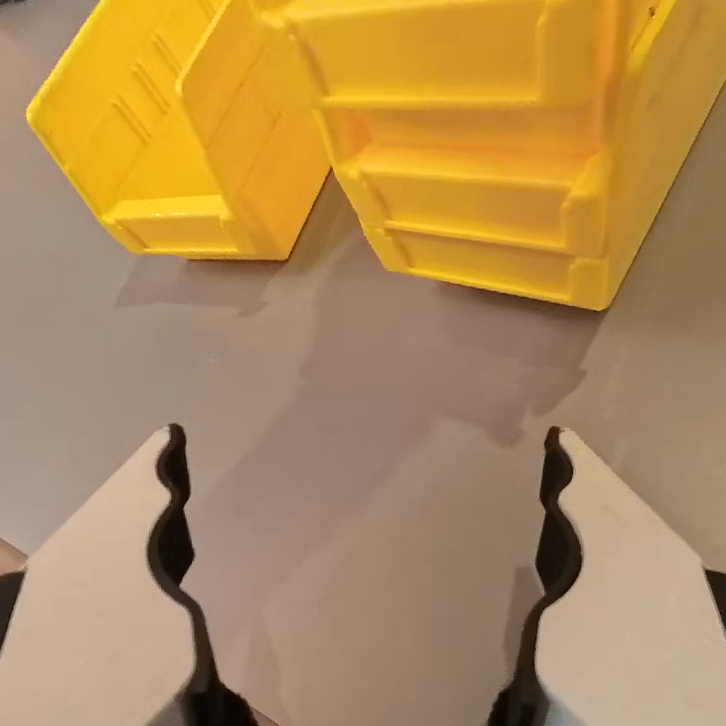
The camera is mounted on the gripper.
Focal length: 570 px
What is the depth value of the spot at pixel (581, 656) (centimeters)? 6.7 cm
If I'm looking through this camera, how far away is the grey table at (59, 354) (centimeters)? 37.8 cm
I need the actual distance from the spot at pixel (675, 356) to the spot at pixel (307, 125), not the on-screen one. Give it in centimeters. 22.3 cm
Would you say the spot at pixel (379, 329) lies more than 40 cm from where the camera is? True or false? false
